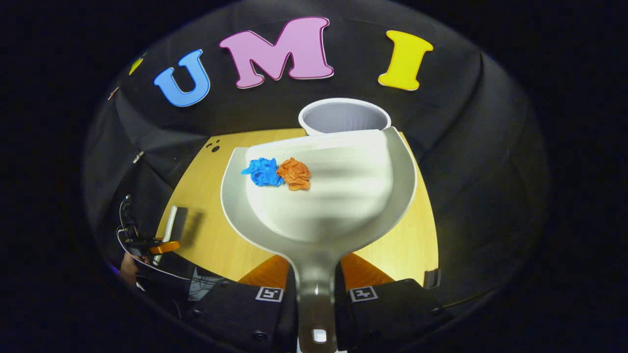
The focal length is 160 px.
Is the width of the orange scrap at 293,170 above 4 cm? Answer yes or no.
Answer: No.
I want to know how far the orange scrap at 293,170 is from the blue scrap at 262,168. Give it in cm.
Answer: 4.0
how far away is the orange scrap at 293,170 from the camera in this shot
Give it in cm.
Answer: 17.0
